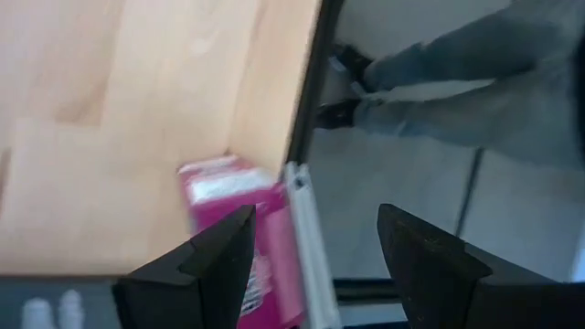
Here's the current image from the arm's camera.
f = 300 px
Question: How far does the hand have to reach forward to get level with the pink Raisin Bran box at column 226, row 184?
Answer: Roughly 35 millimetres ahead of the tips.

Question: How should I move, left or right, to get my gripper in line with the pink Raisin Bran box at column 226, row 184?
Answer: I'm going with left.

